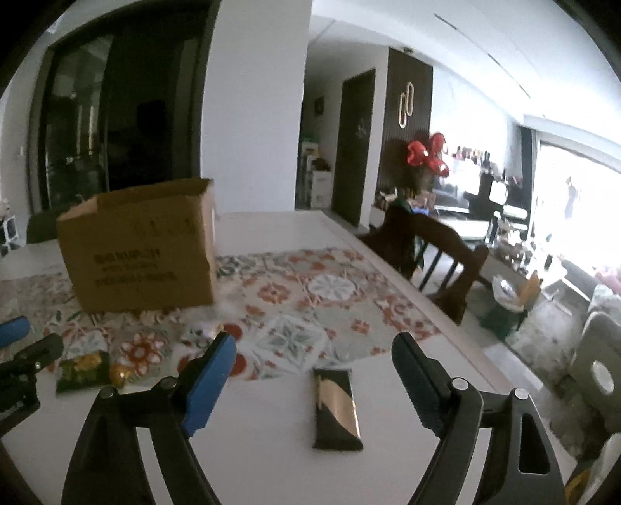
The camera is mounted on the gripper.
Which of pixel (x=192, y=118) and pixel (x=502, y=168) is the camera farther from?
pixel (x=502, y=168)
Could you figure out which of pixel (x=219, y=182) and the bar at (x=336, y=408) is farther away?
pixel (x=219, y=182)
Distance from camera to pixel (x=315, y=208): does it exceed 700 cm?
No
